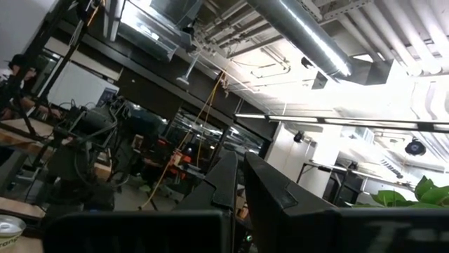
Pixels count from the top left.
> What is the depth gap between the gripper fingertips and the large can, along the approach direction only? [metres] A rough figure will do.
0.16
> Is the large can left or right of the robot hand?
left
> Which direction, up or down in its own view, must the hand go to point right at the large can?
down
